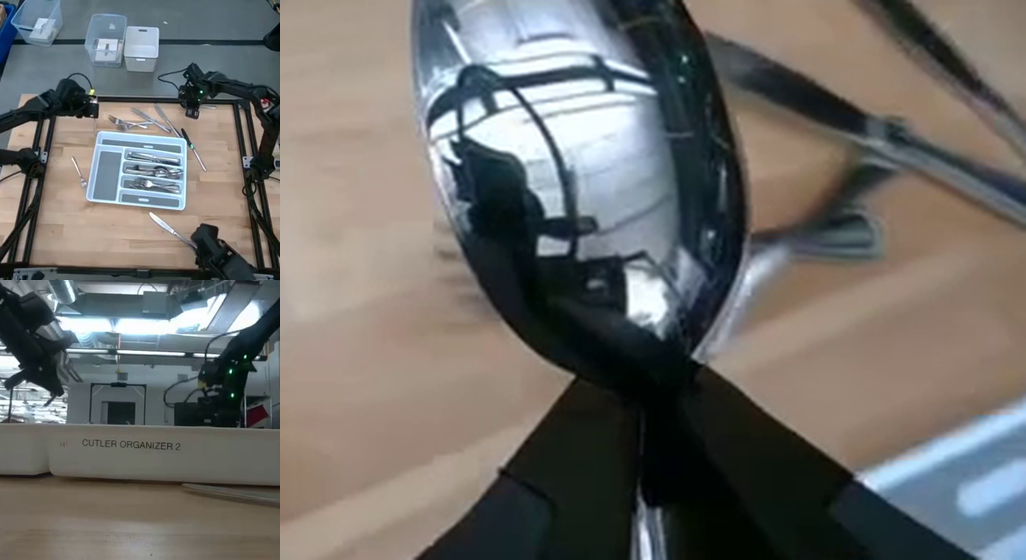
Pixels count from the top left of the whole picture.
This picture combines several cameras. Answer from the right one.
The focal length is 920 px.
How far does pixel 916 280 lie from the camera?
1.198 ft

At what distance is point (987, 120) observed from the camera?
0.41 meters

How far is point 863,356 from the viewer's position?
0.34 metres

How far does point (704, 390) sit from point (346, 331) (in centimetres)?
16.9

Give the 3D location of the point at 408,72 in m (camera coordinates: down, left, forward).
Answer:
(-0.063, 0.074, 0.269)

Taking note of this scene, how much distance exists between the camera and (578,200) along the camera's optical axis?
0.307ft

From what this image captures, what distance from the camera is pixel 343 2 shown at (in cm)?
26.2

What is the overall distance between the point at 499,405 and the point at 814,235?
0.14 m

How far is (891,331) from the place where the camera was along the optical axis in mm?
352

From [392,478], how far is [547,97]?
0.17 m

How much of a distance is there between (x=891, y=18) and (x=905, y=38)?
0.01 m

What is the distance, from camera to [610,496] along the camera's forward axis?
72mm

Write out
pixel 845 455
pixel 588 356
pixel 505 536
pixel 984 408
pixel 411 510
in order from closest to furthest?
1. pixel 505 536
2. pixel 588 356
3. pixel 411 510
4. pixel 845 455
5. pixel 984 408

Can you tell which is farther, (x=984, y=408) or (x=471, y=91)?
(x=984, y=408)

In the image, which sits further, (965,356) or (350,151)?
(965,356)

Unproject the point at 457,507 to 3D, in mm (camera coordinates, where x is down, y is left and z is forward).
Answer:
(62, 54, 248)

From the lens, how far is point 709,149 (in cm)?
10.1
